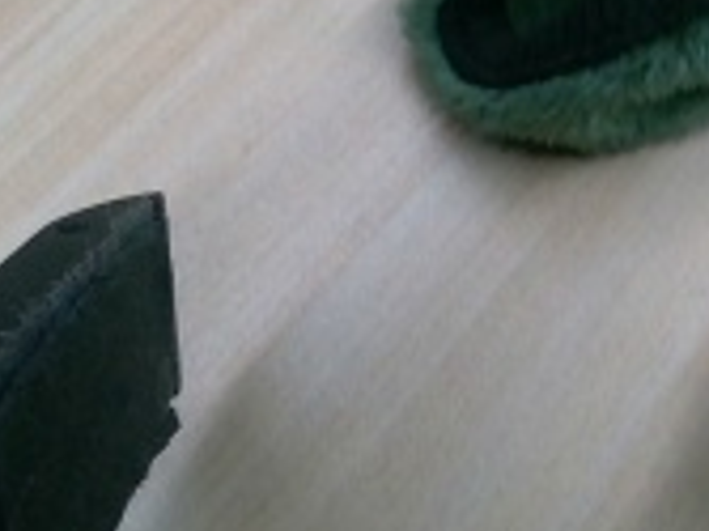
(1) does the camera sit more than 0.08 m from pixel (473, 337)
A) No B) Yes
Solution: B
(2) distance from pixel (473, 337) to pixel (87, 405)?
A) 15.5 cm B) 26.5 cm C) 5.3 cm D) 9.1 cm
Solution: C
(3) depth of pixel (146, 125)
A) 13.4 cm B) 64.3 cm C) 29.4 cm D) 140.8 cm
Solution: A
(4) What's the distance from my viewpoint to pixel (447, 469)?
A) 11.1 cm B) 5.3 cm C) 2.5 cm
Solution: A
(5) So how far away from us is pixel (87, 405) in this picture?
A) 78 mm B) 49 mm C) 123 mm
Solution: A
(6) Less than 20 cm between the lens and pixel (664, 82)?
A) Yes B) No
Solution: A
